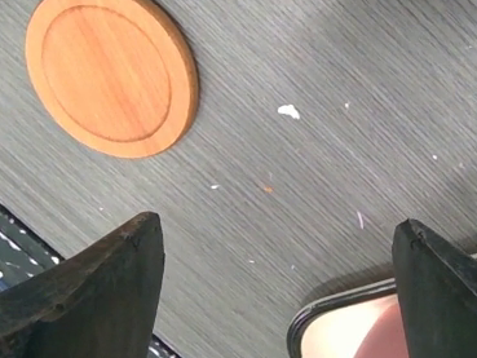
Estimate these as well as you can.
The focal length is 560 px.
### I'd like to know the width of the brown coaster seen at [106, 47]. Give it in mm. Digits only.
89

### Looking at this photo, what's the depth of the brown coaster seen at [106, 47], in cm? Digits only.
25.9

